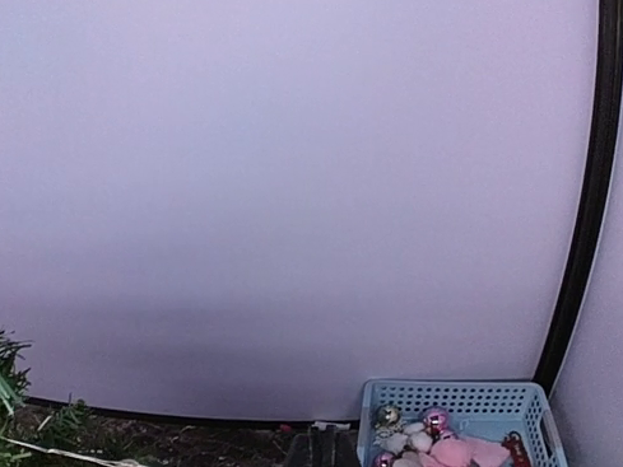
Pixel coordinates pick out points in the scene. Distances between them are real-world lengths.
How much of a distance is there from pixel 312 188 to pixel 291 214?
0.149ft

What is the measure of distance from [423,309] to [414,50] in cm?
36.8

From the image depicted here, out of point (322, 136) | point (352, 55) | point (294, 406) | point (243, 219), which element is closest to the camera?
point (352, 55)

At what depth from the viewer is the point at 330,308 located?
63.2 centimetres

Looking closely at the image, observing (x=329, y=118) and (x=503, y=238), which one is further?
(x=503, y=238)

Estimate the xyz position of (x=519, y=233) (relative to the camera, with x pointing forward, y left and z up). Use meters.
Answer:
(0.581, -0.299, 0.000)

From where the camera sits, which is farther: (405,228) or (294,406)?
(294,406)

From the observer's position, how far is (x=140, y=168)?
1.817 feet

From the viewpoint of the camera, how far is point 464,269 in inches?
23.78

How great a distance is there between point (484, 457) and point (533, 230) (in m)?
0.36

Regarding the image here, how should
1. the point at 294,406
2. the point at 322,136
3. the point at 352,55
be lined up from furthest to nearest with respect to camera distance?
the point at 294,406, the point at 322,136, the point at 352,55

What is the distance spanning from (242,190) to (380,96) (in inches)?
8.39

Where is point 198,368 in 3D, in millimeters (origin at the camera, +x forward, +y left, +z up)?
(681, 187, -222)

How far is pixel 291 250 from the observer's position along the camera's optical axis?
59.7cm

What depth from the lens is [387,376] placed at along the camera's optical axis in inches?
26.83

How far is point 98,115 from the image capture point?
1.722 feet

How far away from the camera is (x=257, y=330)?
0.65 meters

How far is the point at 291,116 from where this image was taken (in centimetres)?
52.7

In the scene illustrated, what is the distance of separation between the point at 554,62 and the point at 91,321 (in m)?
0.80

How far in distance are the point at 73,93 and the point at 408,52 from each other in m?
0.44

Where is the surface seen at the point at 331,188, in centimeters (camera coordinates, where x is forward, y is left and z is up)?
(56.2, -2.6, 5.8)

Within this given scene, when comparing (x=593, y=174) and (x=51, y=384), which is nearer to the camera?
(x=593, y=174)

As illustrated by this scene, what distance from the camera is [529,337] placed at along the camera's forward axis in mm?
654
